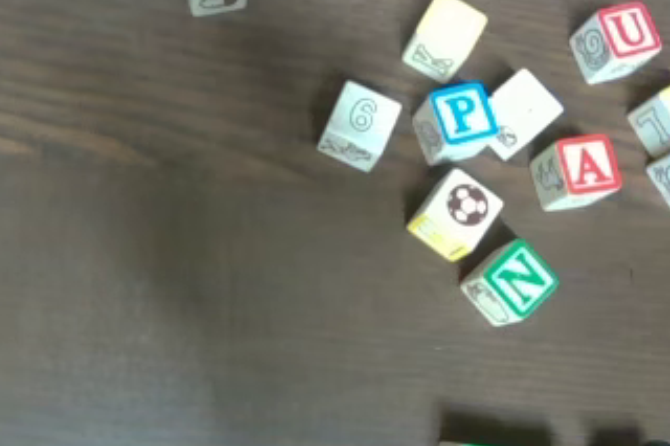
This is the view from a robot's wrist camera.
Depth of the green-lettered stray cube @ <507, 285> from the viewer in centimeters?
32.1 cm.

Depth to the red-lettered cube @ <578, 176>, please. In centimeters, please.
33.8 cm.

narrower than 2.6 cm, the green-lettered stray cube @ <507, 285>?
No.

